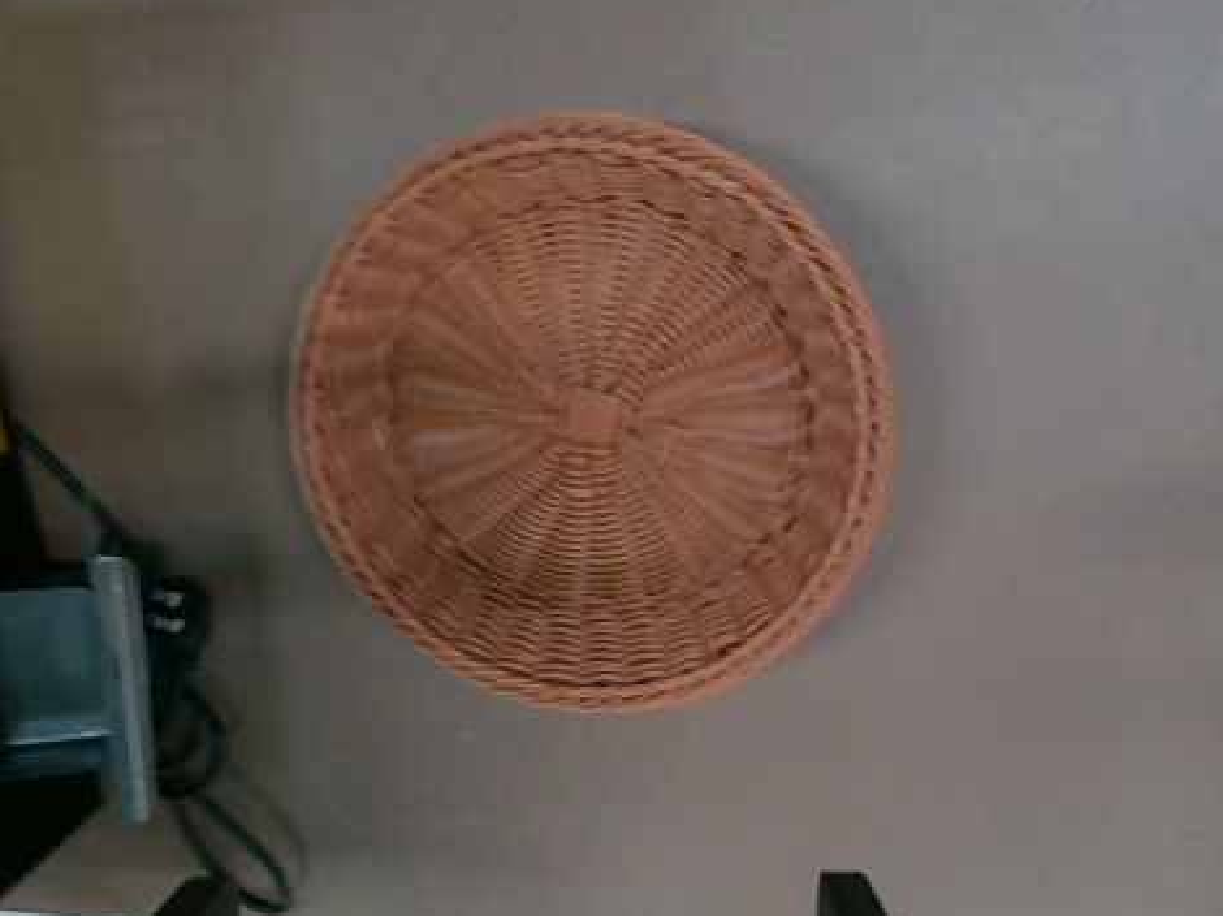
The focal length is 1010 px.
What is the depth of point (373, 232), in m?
0.468
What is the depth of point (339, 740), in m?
0.613
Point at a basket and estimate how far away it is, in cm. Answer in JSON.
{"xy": [591, 373], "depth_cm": 52.0}
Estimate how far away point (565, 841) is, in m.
0.617
